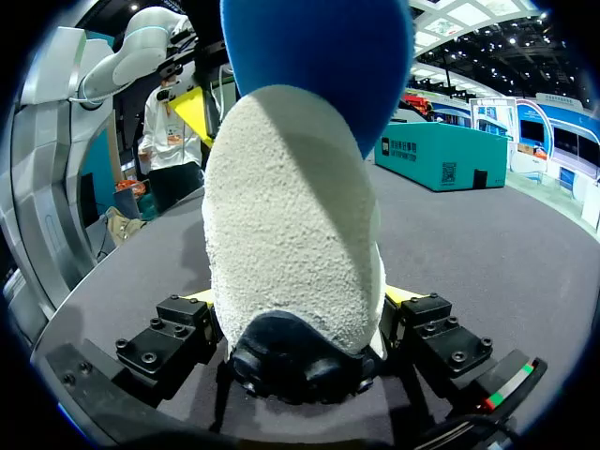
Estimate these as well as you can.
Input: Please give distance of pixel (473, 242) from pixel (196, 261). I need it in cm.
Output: Roughly 32.8 centimetres in a straight line.
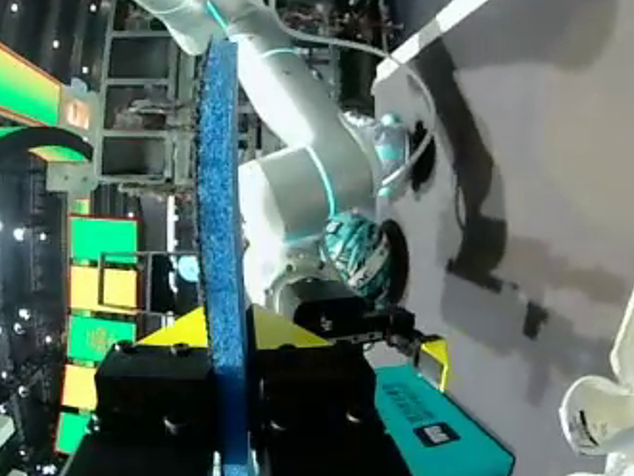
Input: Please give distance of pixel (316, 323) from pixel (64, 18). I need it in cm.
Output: Roughly 722.4 centimetres in a straight line.
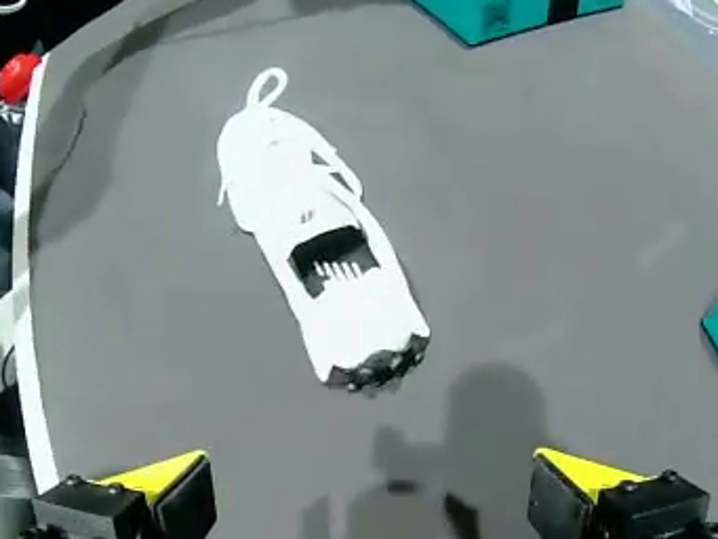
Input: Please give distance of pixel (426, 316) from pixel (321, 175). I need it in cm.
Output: Roughly 13.9 centimetres in a straight line.
